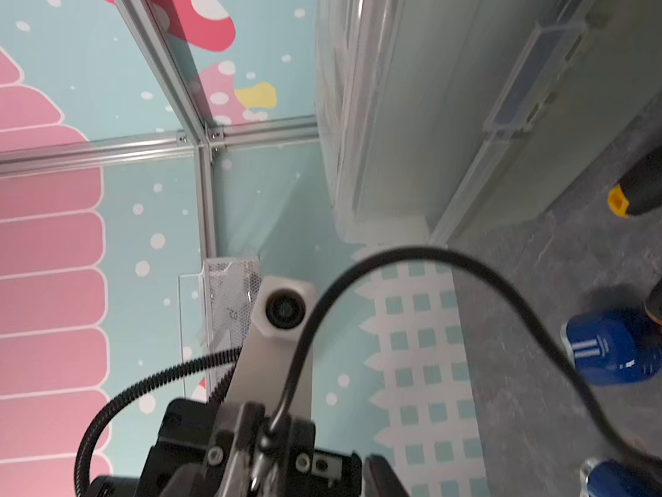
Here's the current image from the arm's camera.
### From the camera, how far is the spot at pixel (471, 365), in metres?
0.645

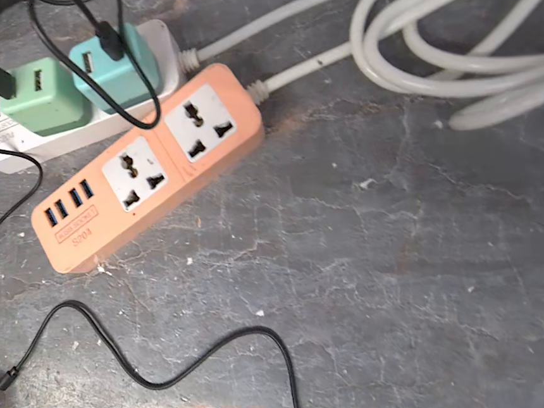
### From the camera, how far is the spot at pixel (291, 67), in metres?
0.292

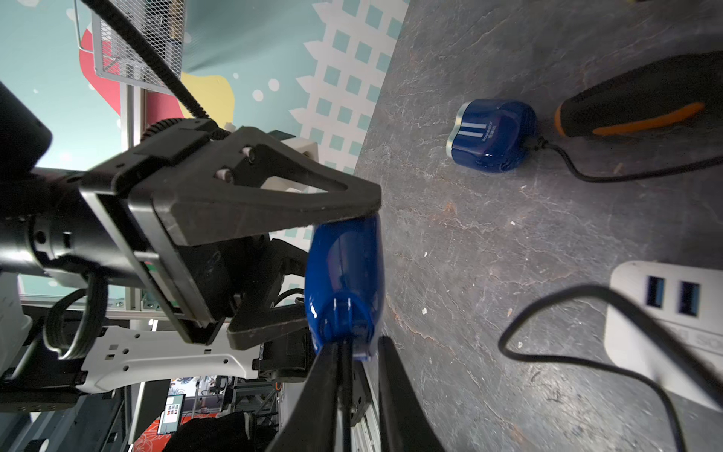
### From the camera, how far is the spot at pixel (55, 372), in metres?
0.277

